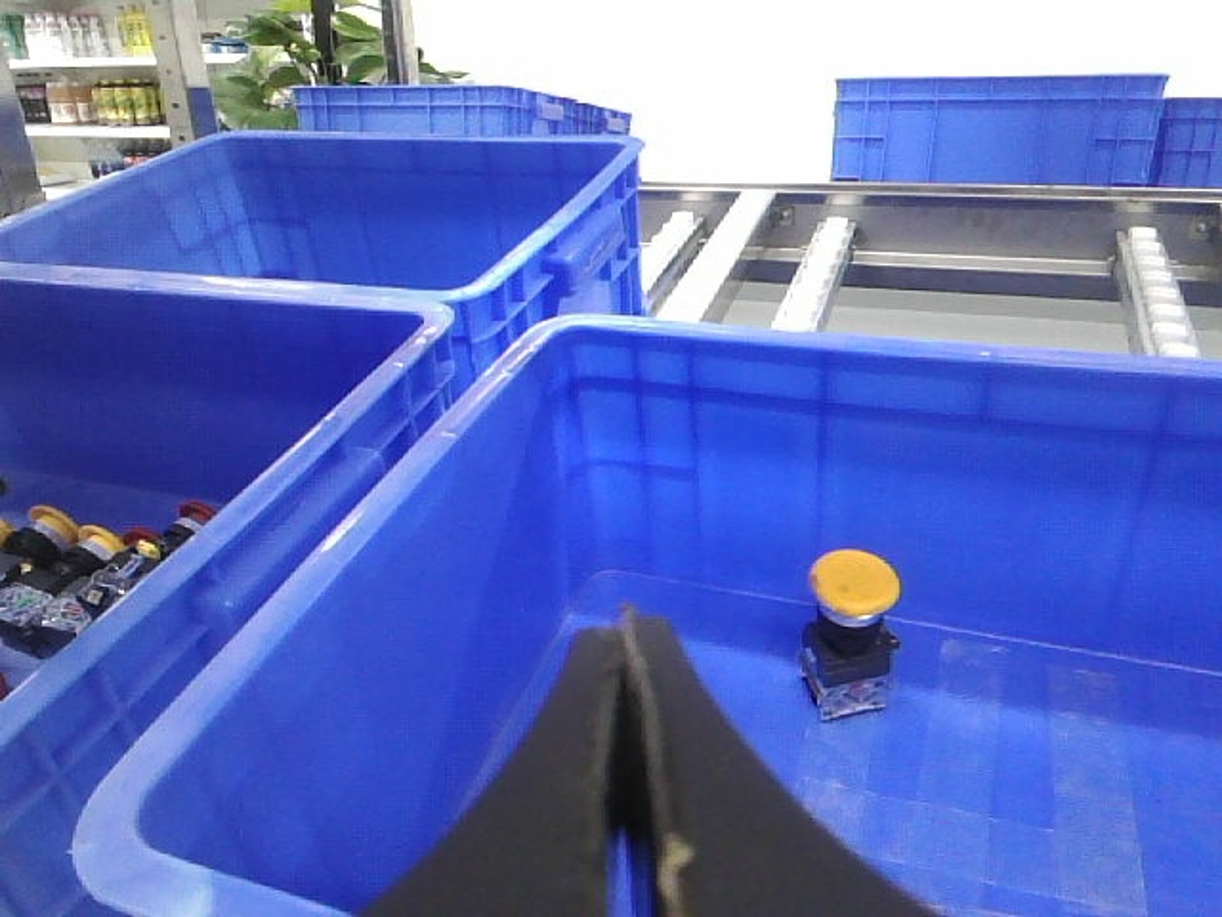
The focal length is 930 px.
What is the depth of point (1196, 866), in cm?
36.1
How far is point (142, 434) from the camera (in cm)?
60.0
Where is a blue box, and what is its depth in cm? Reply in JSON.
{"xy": [264, 402], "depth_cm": 54.3}
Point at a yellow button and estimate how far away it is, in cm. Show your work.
Location: (854, 581)
Edges: (810, 582), (898, 582)
Span in the image = 898 - 810 = 88 px
True span ≈ 3.7 cm
Depth = focal length · true span / span in the image = 930 · 3.7 / 88 = 39.1 cm
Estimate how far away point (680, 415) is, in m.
0.46
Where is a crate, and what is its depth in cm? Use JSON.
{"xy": [944, 128], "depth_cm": 115.2}
